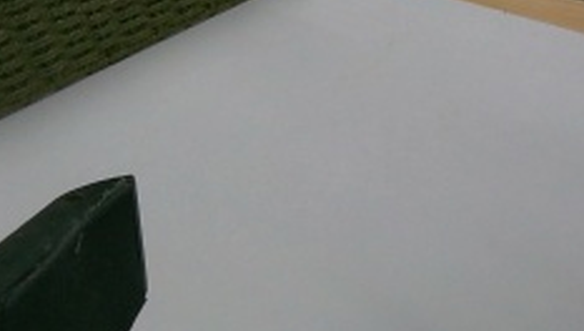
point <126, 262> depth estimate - 8.8 cm
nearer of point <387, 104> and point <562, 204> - Point <562, 204>
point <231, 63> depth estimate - 44.8 cm
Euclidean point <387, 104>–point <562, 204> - 13.7 cm
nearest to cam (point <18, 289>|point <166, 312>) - Point <18, 289>
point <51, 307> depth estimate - 7.0 cm
